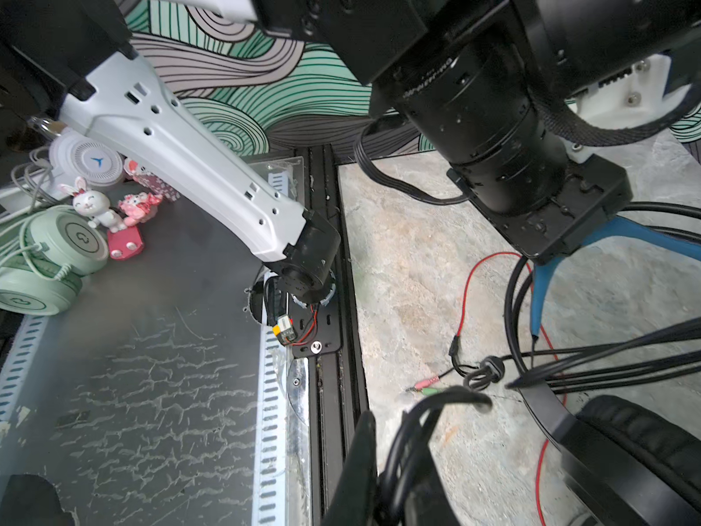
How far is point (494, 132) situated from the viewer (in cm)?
13.7

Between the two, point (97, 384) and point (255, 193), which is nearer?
point (255, 193)

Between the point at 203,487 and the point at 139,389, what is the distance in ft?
0.53

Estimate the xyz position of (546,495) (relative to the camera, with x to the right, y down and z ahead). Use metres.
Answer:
(0.231, 0.257, 0.325)

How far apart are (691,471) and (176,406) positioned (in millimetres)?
508

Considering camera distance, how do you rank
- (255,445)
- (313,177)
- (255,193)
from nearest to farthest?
(255,193) < (255,445) < (313,177)

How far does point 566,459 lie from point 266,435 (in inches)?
13.76

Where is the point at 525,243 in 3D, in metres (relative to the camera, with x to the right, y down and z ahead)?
(0.109, -0.011, 0.170)

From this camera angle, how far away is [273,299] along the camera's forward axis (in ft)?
1.62

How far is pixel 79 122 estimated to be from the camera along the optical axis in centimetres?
24.0

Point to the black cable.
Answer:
(446,396)

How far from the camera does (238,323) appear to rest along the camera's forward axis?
481mm

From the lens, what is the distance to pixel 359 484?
0.216 feet

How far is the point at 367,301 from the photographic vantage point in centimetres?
47.1

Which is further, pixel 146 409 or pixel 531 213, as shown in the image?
pixel 146 409

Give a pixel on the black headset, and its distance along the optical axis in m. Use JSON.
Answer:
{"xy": [639, 455], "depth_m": 0.126}

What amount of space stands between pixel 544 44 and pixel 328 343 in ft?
1.31

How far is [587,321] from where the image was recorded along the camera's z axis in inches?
15.93

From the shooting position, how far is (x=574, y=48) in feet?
0.32
